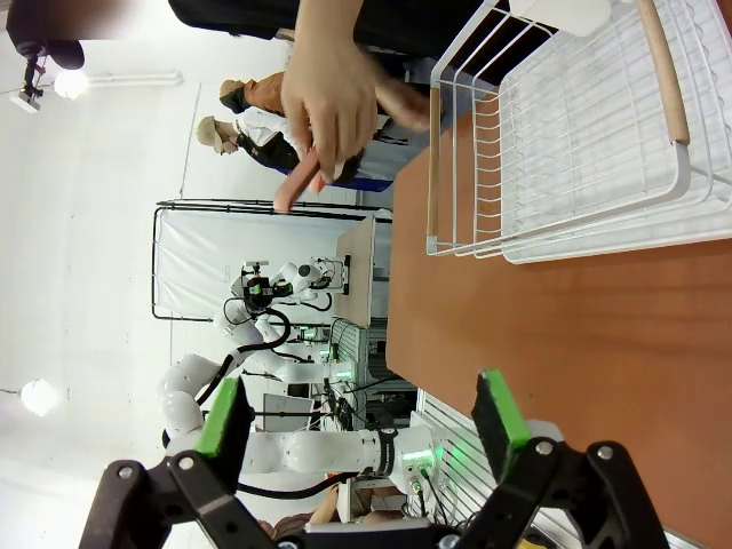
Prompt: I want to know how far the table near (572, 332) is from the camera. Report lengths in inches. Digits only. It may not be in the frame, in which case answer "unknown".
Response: 19.0

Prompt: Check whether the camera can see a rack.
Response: Yes.

